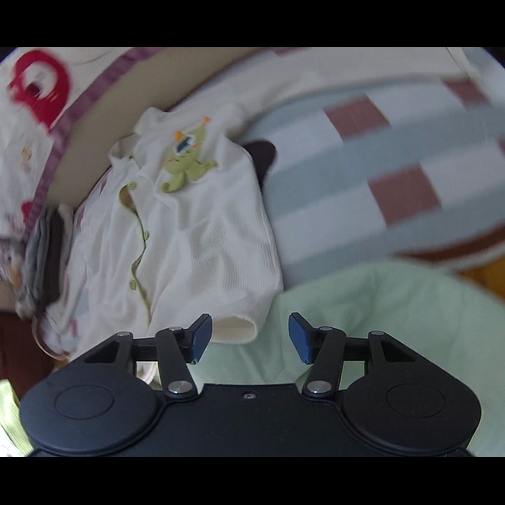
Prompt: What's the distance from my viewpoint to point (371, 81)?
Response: 23.3 centimeters

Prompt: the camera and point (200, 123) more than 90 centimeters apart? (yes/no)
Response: no

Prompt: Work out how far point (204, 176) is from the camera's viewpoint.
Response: 33.8 centimeters

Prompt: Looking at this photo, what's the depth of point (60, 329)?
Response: 61.0 centimeters

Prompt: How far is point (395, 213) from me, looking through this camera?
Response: 20.6 centimeters

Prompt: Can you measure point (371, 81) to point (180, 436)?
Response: 40.9 centimeters

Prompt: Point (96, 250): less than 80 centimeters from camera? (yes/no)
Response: yes

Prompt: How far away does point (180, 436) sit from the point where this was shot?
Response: 3.9 centimeters

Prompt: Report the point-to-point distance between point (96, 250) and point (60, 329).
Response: 40.7 centimeters

